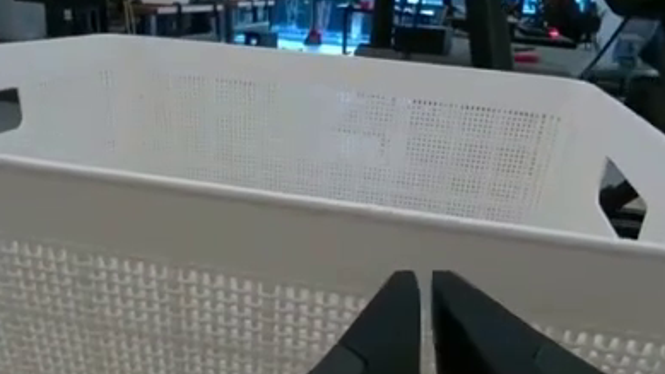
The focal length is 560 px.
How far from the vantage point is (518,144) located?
1.256 feet

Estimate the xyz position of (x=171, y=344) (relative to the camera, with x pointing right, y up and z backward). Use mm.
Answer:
(-46, -45, -161)

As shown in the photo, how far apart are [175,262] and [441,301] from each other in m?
0.082

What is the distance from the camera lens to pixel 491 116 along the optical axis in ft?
1.261

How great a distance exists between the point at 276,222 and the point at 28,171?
0.067 metres

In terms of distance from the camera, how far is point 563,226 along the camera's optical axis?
33.1cm

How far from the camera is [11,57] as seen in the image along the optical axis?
1.161ft

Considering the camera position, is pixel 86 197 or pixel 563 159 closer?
pixel 86 197

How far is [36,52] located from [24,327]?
25.8 centimetres

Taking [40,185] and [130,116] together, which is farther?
[130,116]

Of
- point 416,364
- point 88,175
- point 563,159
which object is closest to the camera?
point 416,364

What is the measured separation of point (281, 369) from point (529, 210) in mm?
281

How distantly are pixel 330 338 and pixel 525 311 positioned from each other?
51 mm

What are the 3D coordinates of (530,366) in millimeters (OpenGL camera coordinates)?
(24, -22, -65)

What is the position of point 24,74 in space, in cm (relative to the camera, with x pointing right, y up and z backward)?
(-19.5, 7.2, -36.4)

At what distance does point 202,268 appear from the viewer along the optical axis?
0.484 ft

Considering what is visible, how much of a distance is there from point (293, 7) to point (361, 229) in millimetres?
5367

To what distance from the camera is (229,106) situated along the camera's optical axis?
433mm

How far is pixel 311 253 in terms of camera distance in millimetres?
137

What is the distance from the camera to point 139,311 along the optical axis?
6.26 inches

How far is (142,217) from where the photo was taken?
0.145 metres

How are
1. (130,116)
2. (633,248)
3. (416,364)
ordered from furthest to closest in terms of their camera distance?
1. (130,116)
2. (633,248)
3. (416,364)

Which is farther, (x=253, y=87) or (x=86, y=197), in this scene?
(x=253, y=87)
